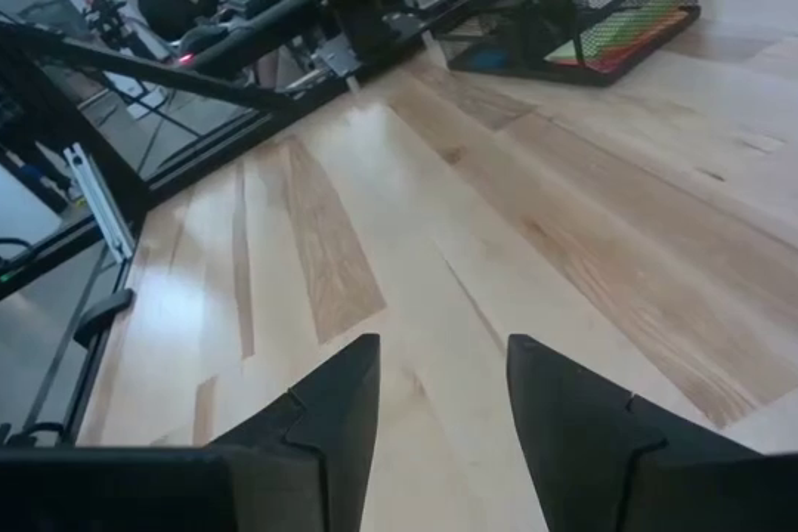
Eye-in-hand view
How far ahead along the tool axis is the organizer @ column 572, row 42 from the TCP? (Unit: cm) The fingertips would come level with the organizer @ column 572, row 42 after a forward move of 32.3 centimetres.
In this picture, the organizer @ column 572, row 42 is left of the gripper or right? In this image, the organizer @ column 572, row 42 sits on the gripper's right.
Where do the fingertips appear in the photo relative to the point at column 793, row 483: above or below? The fingertips appear above the point at column 793, row 483 in the photo.
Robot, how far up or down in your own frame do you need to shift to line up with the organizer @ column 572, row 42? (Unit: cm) In end-effector coordinates, the vertical delta from the gripper's pointing axis to the organizer @ column 572, row 42 is 9.3 centimetres up.
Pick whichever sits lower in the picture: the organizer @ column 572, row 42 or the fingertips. The fingertips are lower in the picture.
